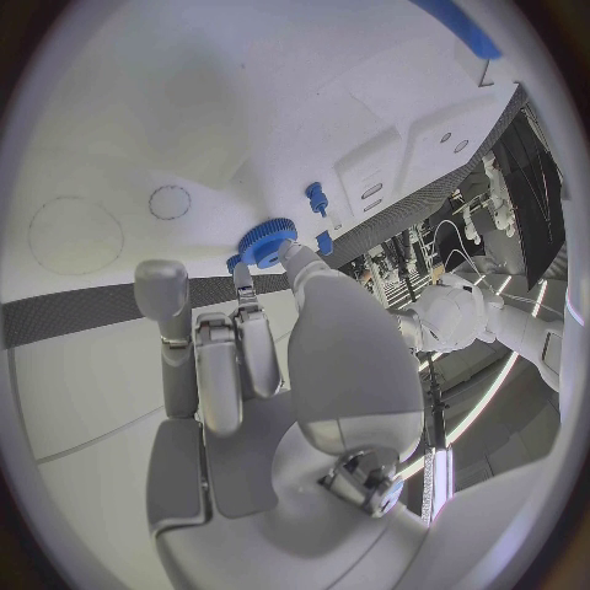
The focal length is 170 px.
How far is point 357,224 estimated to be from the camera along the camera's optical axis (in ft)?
0.822

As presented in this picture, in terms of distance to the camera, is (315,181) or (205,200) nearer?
(205,200)

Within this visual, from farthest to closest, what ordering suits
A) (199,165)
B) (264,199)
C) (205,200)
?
1. (264,199)
2. (205,200)
3. (199,165)

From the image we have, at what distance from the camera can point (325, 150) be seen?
0.086 meters

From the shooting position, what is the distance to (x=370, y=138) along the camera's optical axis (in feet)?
0.276

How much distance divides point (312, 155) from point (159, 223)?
3.86 inches

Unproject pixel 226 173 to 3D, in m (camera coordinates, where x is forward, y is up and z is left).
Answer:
(0.075, 0.051, 0.033)

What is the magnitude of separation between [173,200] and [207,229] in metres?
0.038

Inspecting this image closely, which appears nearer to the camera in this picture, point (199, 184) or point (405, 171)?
point (199, 184)

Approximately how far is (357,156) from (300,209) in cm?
6.2

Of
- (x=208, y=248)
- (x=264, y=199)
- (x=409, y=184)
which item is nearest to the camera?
(x=264, y=199)

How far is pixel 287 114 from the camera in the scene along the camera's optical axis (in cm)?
5.7

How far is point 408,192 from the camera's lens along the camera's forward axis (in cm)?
18.9

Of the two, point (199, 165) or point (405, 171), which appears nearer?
point (199, 165)

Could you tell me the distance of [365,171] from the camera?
4.30 inches

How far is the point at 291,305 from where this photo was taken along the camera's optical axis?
1445mm

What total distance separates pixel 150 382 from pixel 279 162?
1201mm

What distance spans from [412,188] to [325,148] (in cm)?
18.5

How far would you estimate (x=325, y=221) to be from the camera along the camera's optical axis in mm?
190

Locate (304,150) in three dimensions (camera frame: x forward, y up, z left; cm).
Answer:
(8.1, 6.7, -0.9)

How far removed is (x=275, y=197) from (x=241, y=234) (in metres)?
0.043

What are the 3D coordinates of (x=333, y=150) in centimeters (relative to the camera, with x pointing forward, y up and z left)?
(8.8, 7.3, -2.8)

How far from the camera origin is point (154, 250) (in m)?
0.095
